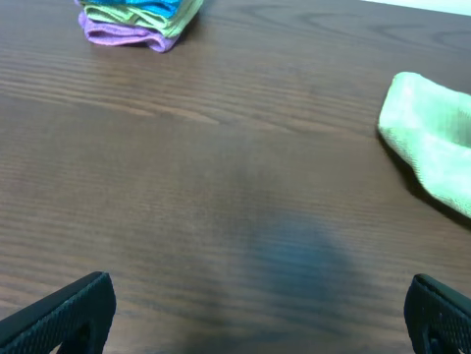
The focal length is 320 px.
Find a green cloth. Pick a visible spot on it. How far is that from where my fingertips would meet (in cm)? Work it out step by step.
Where the fingertips would meet: pixel (254, 290), depth ≈ 9.5 cm
Green cloth: pixel (114, 14), depth ≈ 34.1 cm
Forward = object depth - fingertip depth = 34.1 - 9.5 = 24.6 cm
Right of the fingertips ≈ -15.4 cm
Down from the fingertips ≈ -21.0 cm
Total distance = √(forward² + right² + down²) = √(24.6² + (-15.4)² + (-21.0)²) = 35.8 cm
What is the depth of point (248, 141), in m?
0.297
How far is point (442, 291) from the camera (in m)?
0.080
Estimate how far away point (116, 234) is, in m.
0.225
